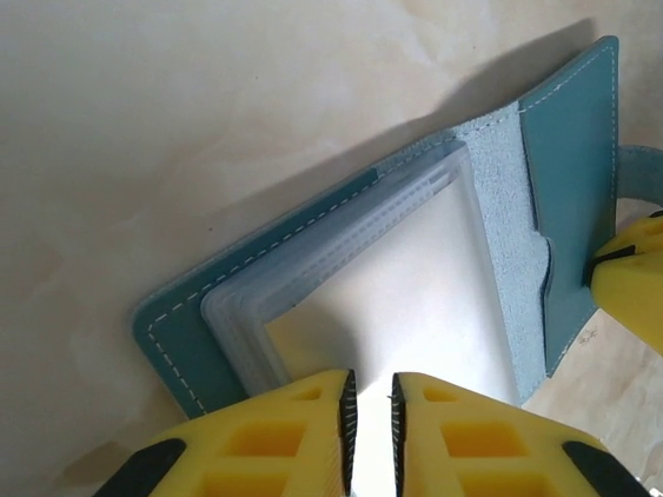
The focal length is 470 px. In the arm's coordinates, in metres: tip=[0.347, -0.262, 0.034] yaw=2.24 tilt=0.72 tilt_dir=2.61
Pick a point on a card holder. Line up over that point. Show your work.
Card holder: at (565, 172)
Where the gripper would land: (354, 380)
Offset right in the picture: about 0.081 m
Offset up in the picture: about 0.039 m
Picture right, in the arm's axes = (cos(yaw), sin(yaw)) = (cos(2.24), sin(2.24)) = (-0.620, 0.784)
Picture up, in the arm's axes = (-sin(yaw), cos(yaw)) = (-0.784, -0.620)
Move = offset right * picture right + offset up * picture up = 0.081 * (-0.620, 0.784) + 0.039 * (-0.784, -0.620) = (-0.081, 0.039) m
Target = tip + move = (0.347, -0.262) + (-0.081, 0.039) = (0.266, -0.223) m
Distance to move = sqrt((-0.081)^2 + 0.039^2) = 0.090 m
Lined up before the move (within 0.02 m)? 0.090 >= 0.02, so no
